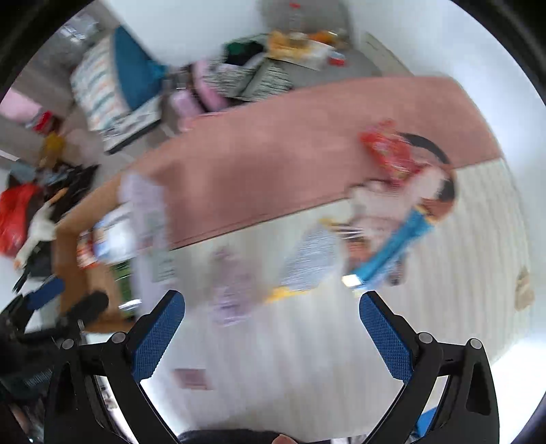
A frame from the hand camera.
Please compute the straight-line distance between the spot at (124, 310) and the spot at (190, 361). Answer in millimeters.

151

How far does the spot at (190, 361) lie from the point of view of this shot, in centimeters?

31.1

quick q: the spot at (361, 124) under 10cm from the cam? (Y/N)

N

